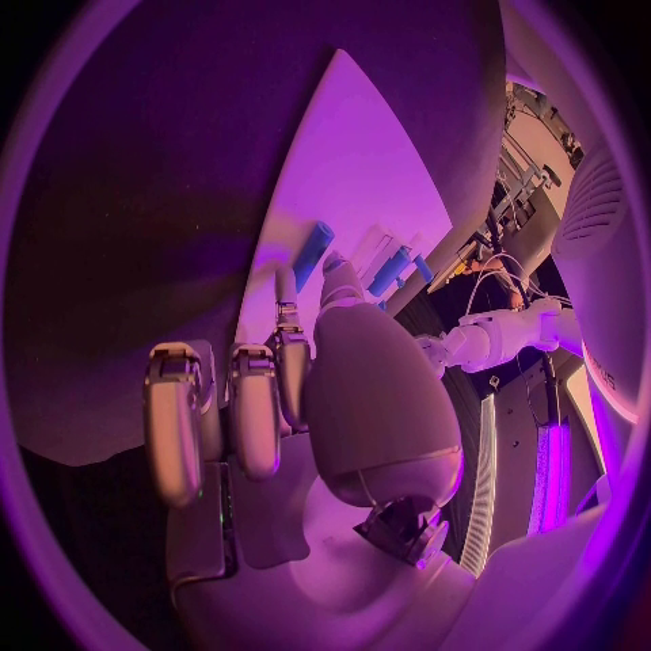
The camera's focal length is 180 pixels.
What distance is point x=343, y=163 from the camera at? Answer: about 94 millimeters
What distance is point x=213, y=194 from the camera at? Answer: about 72 millimeters
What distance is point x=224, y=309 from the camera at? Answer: about 137 millimeters
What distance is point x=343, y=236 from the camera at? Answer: about 150 millimeters
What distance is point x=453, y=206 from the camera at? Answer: about 233 millimeters
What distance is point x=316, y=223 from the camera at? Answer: about 121 millimeters
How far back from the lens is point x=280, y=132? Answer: about 67 millimeters
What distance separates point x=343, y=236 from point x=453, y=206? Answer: about 239 millimeters
